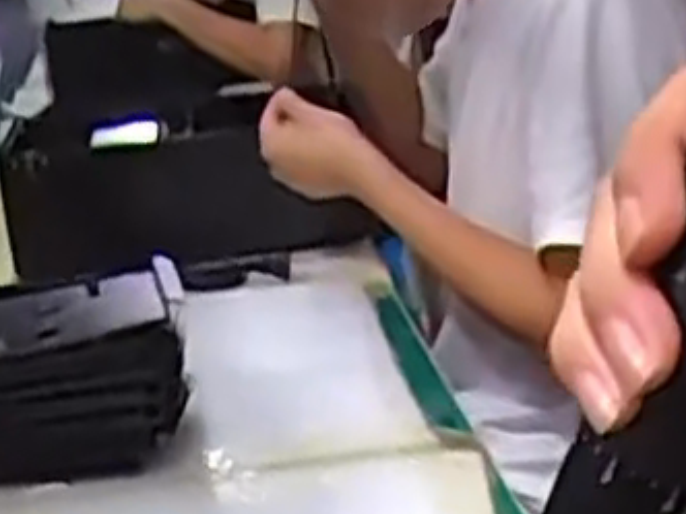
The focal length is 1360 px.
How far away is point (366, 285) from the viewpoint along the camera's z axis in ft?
4.16

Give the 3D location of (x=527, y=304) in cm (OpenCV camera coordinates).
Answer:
(14.9, 3.8, 110.3)

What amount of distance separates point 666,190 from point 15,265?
1.15 metres

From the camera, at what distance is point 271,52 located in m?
2.15

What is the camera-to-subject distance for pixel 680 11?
1.10 metres

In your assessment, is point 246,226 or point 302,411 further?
point 246,226

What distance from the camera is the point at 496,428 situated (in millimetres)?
1258

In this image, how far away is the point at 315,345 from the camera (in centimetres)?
105.7

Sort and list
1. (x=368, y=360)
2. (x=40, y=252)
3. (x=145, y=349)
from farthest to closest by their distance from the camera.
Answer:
(x=40, y=252) → (x=368, y=360) → (x=145, y=349)

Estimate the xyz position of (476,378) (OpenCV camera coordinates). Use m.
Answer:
(0.120, 0.110, 1.230)

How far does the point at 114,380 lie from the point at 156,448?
54 mm

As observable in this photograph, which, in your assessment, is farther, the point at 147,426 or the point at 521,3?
the point at 521,3

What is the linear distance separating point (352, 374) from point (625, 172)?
0.78 metres

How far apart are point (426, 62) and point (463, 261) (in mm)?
438

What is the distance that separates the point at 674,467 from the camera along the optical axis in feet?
0.88

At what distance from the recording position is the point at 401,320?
3.870 ft

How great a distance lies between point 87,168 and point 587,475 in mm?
1198

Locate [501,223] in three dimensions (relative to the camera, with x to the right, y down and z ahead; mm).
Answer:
(139, -29, 1198)

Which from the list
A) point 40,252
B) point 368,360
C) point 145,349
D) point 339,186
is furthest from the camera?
point 40,252

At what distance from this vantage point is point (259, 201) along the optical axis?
4.123 feet

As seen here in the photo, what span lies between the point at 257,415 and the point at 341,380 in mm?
81

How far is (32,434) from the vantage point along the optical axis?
35.53 inches

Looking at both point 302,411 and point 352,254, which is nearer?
point 302,411
